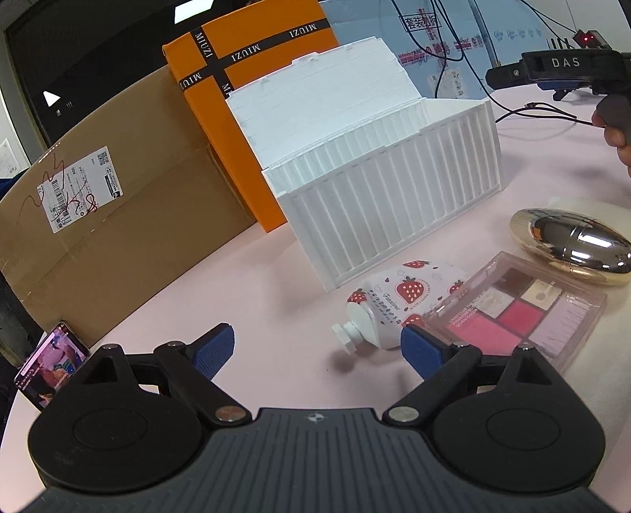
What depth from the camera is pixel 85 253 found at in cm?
32.8

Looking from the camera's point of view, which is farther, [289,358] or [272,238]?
[272,238]

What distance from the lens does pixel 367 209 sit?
22.5 centimetres

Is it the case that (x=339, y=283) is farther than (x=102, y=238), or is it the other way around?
(x=102, y=238)

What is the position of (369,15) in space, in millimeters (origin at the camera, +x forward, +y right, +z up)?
(360, 87, 402)

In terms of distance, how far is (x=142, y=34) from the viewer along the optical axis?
2.095 metres

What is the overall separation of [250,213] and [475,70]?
59.7 cm

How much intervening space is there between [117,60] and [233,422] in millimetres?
3651

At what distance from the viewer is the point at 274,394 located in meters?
0.185

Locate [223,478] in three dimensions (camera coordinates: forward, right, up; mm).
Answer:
(40, -17, -39)

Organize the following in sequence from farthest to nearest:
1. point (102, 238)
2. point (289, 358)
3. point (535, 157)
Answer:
point (102, 238)
point (535, 157)
point (289, 358)

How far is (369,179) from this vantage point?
21.4 cm

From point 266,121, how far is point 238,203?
0.162 metres

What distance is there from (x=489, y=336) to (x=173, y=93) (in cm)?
42.5

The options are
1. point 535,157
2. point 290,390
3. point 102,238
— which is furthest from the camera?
point 102,238

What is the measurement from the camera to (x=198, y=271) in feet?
1.322

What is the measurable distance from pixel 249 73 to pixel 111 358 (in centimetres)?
33.1

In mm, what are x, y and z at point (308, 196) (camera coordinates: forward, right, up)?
(207, -6, 44)

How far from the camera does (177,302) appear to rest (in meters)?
0.356

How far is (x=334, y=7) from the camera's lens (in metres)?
0.328

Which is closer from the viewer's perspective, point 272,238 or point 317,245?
point 317,245

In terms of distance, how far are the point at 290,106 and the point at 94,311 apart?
40.7cm

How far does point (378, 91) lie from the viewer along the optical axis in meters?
0.293
